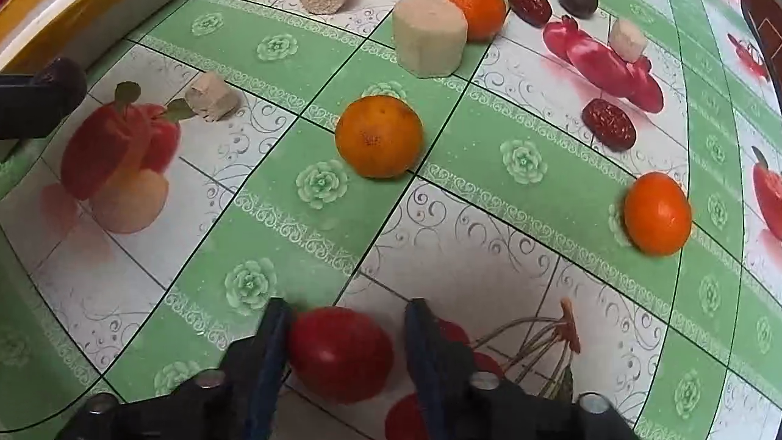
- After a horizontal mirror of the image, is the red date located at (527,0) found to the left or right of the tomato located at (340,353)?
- Left.
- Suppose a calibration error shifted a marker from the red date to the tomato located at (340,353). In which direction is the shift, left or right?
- Left.
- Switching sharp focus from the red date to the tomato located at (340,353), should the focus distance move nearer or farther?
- Nearer.
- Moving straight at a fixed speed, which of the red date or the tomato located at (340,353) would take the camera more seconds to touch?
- The red date.
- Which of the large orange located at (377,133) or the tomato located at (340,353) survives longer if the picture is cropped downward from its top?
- The tomato.
